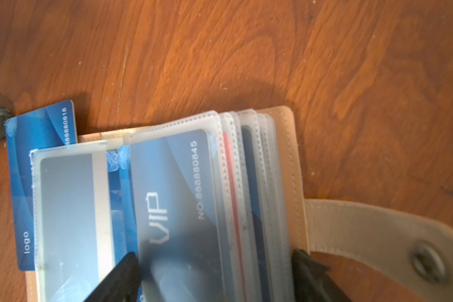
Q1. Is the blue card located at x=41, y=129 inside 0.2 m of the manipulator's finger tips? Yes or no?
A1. Yes.

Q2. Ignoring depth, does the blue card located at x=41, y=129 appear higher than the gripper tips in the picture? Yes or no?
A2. Yes.

